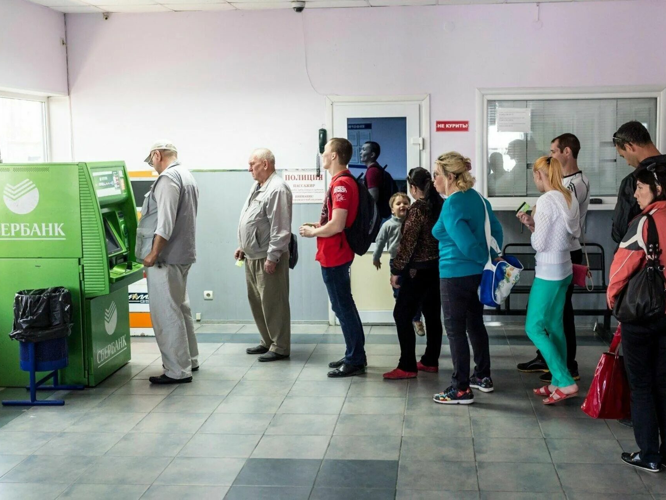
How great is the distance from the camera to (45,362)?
4.94 m

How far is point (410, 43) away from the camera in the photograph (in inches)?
267

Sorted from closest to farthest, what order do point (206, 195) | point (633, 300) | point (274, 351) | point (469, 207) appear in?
point (633, 300)
point (469, 207)
point (274, 351)
point (206, 195)

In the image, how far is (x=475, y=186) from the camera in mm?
6856

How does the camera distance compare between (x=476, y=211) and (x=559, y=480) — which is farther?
(x=476, y=211)

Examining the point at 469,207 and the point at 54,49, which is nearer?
the point at 469,207

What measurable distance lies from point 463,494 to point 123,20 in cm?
547

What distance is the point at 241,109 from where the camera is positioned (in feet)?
23.0

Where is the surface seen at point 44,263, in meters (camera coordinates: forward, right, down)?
(5.16, -1.96, 0.09)

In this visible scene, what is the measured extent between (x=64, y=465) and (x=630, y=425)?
10.1ft

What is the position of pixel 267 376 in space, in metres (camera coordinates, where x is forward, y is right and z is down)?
(5.48, -0.47, 0.91)

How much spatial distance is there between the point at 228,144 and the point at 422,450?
12.9 ft

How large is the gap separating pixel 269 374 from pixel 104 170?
1.87 m

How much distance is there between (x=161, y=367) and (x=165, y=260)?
1.02 m

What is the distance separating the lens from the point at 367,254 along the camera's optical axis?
704 centimetres

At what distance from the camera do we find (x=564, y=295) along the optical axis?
4677 mm

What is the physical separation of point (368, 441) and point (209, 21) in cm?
441

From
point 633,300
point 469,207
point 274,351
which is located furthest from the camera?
point 274,351

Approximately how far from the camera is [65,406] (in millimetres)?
4881

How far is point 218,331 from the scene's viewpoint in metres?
6.91

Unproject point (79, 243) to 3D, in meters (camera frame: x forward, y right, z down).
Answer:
(5.10, -1.70, -0.04)

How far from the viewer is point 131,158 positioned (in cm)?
717

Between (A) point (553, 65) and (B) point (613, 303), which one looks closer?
(B) point (613, 303)
